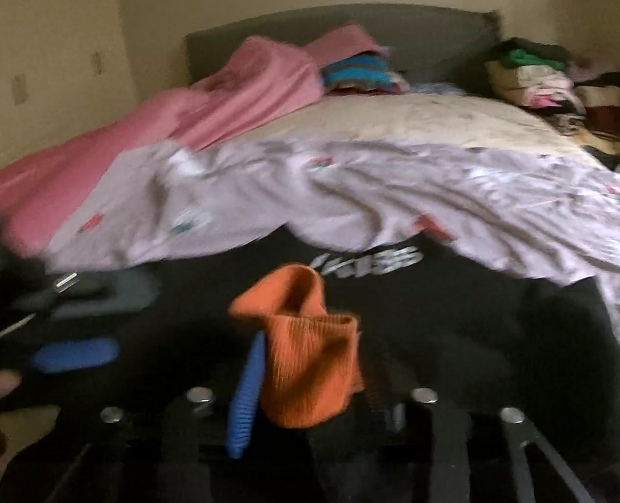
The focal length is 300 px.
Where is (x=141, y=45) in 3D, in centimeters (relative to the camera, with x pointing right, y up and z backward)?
(-145.3, 180.6, -186.2)

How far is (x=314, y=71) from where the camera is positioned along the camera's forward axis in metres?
1.27

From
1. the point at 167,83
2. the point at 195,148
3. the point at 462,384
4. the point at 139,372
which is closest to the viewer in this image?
the point at 462,384

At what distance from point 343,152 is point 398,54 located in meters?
1.47

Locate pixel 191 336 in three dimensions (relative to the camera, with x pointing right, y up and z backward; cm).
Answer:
(-8.8, -6.3, -20.7)

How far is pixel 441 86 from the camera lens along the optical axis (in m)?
1.47

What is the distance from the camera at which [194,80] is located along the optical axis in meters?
1.84

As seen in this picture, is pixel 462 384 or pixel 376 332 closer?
pixel 462 384

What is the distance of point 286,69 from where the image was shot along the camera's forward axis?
115.0 centimetres

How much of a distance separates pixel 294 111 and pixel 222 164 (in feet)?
2.17

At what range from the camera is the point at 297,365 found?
0.372 ft

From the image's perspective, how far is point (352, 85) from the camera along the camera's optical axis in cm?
136.8

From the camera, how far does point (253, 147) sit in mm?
626

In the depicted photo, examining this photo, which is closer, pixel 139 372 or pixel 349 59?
pixel 139 372

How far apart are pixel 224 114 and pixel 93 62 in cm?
202.5

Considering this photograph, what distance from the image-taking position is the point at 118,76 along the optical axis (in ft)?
6.35

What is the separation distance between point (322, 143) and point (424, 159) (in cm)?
21.4

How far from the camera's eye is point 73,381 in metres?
0.17

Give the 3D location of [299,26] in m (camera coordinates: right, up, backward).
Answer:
(-0.071, 1.464, -1.557)

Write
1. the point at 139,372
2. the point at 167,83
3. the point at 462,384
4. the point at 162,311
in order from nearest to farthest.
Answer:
1. the point at 462,384
2. the point at 139,372
3. the point at 162,311
4. the point at 167,83

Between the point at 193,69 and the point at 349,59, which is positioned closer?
the point at 349,59

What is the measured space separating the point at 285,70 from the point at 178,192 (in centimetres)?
99.9

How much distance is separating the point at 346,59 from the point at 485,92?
35.91 inches
